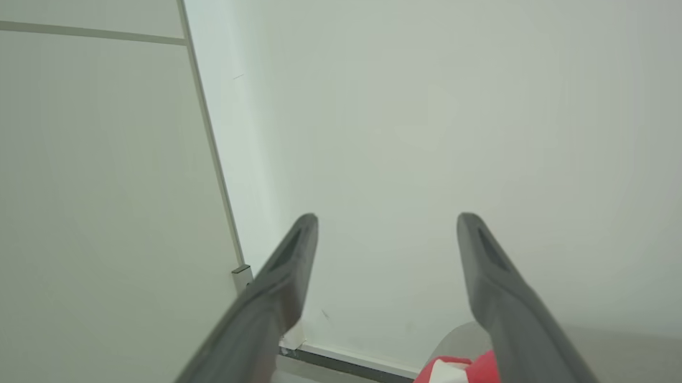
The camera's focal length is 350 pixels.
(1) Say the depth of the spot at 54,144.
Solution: Close to 23.1 inches.
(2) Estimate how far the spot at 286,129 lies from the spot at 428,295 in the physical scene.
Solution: They're about 19.7 inches apart.
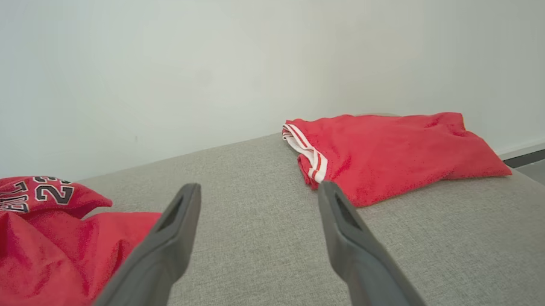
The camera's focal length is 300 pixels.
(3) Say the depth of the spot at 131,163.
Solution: Close to 24.0 inches.
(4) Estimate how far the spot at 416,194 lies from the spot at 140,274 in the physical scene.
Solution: They're about 10.8 inches apart.
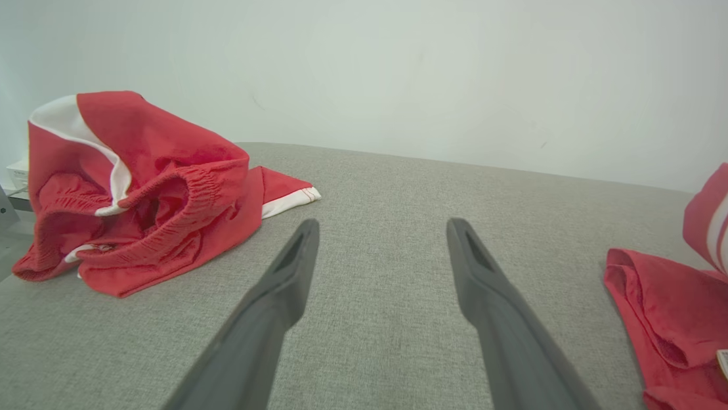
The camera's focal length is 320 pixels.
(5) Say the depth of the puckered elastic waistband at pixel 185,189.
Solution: Close to 8.8 inches.
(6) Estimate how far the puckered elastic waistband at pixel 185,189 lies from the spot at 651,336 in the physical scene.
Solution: They're about 13.4 inches apart.
